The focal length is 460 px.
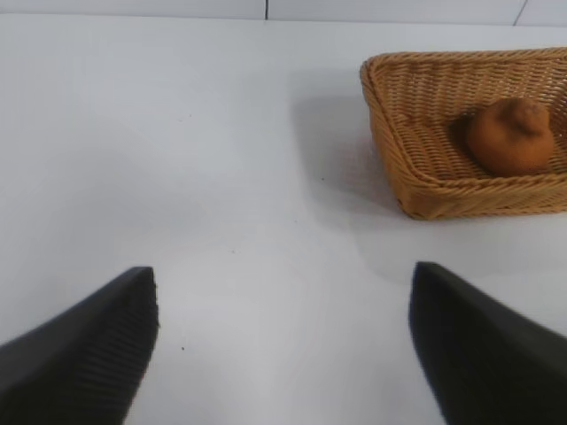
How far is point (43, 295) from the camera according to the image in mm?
382

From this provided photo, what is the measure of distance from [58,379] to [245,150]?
430mm

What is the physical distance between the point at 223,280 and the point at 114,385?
305 mm

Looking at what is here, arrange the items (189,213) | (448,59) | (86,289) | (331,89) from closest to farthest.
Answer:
(86,289)
(189,213)
(448,59)
(331,89)

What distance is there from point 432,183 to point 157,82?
35.1 centimetres

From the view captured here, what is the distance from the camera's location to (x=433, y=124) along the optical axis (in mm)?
532

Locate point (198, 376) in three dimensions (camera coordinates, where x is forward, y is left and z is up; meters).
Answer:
(0.352, 0.068, -0.135)

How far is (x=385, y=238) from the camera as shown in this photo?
0.437 metres

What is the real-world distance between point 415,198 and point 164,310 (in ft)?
0.772

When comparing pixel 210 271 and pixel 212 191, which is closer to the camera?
pixel 210 271

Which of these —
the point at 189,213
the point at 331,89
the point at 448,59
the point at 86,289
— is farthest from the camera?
the point at 331,89

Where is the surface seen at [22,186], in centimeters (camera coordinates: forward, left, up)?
(44.5, 25.4, 1.3)

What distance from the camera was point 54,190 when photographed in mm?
445

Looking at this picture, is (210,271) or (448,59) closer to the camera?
(210,271)

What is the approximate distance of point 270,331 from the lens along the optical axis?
37.7 centimetres

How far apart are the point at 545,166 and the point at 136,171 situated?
0.435 metres

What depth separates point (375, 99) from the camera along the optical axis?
1.445ft

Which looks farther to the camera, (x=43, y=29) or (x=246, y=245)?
(x=43, y=29)

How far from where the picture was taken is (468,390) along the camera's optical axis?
0.303ft

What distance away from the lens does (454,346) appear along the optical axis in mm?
99

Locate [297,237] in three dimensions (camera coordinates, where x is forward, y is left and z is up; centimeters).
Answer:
(43.2, -1.0, -3.5)

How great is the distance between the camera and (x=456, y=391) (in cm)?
9.8

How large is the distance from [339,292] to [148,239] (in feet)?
0.588
